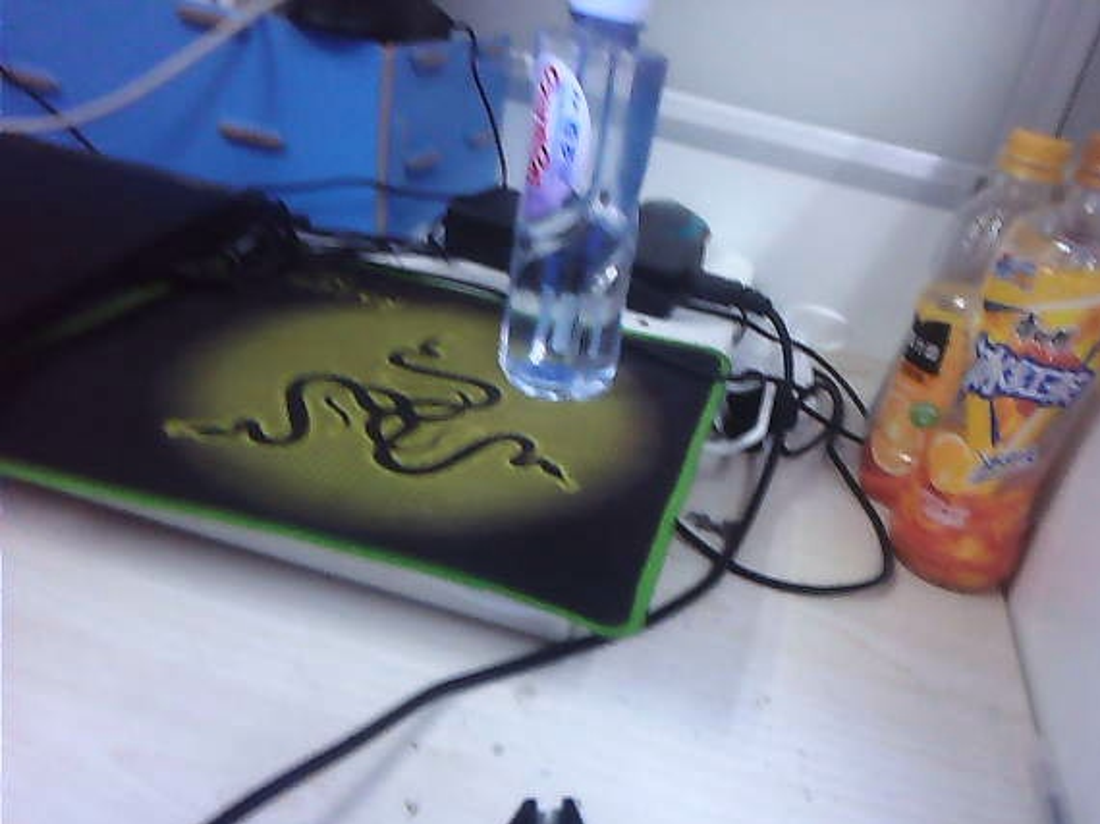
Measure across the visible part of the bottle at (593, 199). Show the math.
True size ≈ 4.9 cm
Edge pixels: (523, 191), (636, 204)
Size in the image = sqrt((636 - 523)^2 + (204 - 191)^2) = 114 px
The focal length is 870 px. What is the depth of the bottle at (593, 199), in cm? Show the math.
Depth = focal length * true size / size in the image = 870 * 4.9 / 114 = 37.4 cm
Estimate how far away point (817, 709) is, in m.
0.368
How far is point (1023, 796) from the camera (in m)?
0.347
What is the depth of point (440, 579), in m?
0.298
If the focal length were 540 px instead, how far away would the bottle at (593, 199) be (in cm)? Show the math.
Depth = focal length * true size / size in the image = 540 * 4.9 / 114 = 23.2 cm
